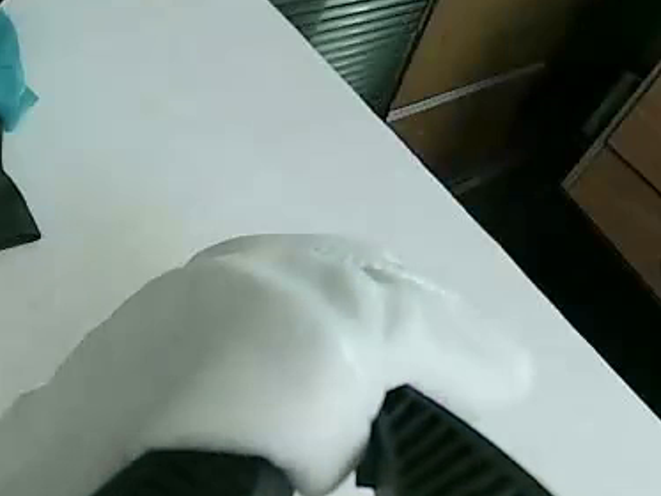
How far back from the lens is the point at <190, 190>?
about 48.6 centimeters
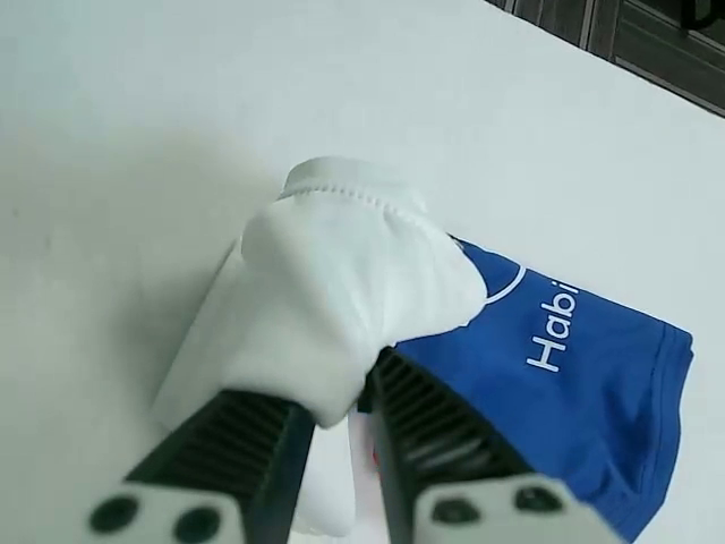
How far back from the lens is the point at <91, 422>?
about 26.0 centimeters
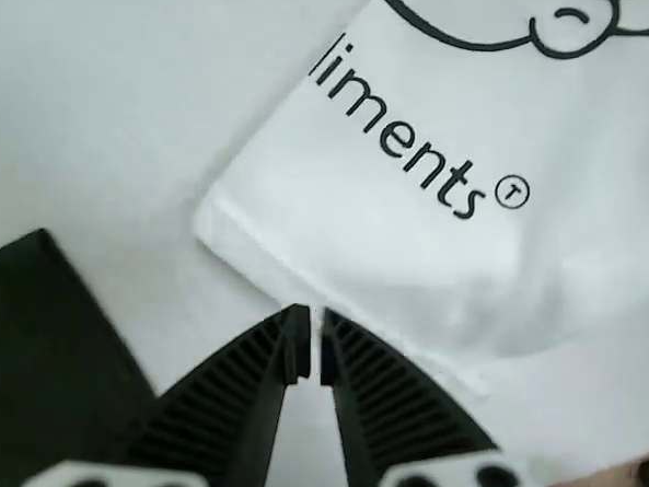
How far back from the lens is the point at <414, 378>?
about 10.1 centimeters
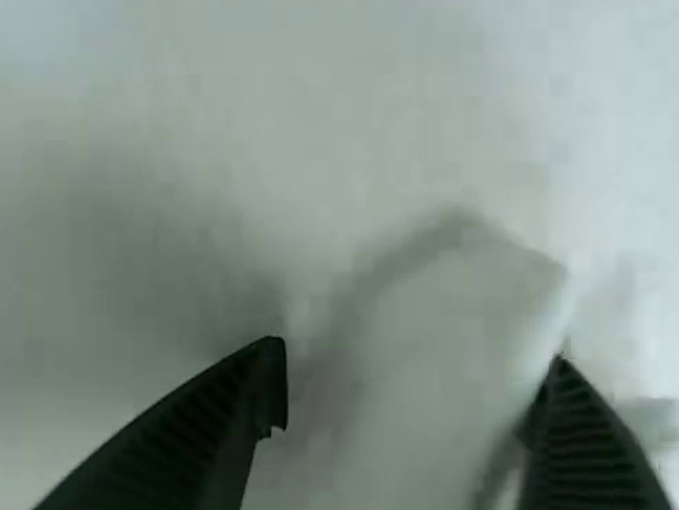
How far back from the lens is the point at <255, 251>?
about 13.0 centimeters
